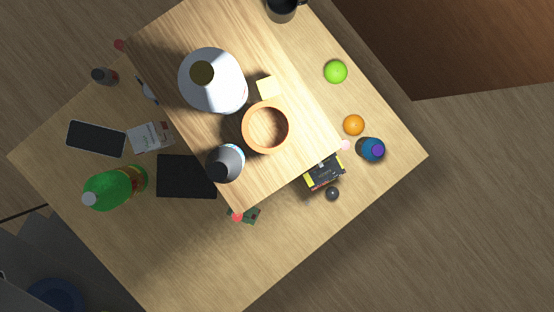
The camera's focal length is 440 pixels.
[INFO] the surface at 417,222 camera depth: 7.2 ft
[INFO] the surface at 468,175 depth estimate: 7.1 ft
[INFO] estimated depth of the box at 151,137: 3.4 ft
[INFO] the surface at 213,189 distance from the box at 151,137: 0.8 ft
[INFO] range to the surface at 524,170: 7.1 ft
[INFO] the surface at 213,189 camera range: 4.0 ft
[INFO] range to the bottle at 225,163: 2.0 ft
